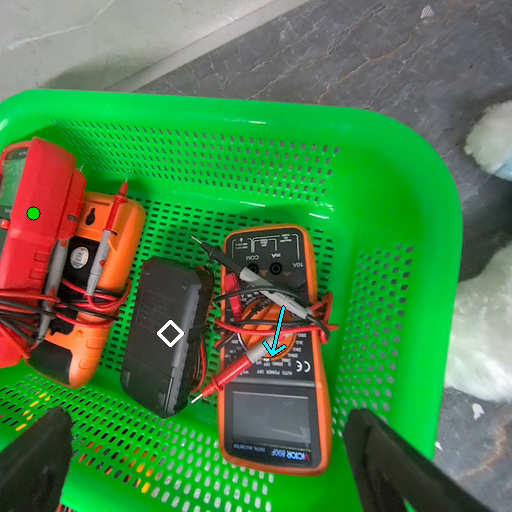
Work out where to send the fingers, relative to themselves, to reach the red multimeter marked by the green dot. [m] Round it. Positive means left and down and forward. 0.14, -0.02, 0.15
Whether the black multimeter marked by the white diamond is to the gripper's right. No
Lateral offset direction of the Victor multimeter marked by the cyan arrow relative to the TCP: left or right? right
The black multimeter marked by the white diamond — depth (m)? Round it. 0.23
